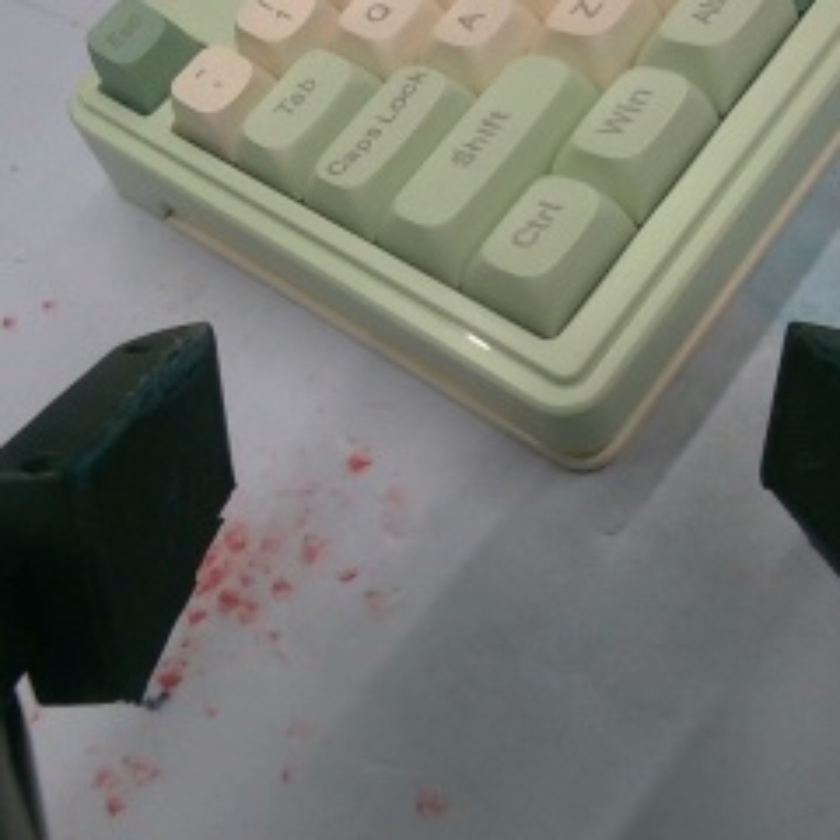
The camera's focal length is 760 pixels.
Across, is the Ctrl key seen at (554, 246) bigger than 2 in?
Nope
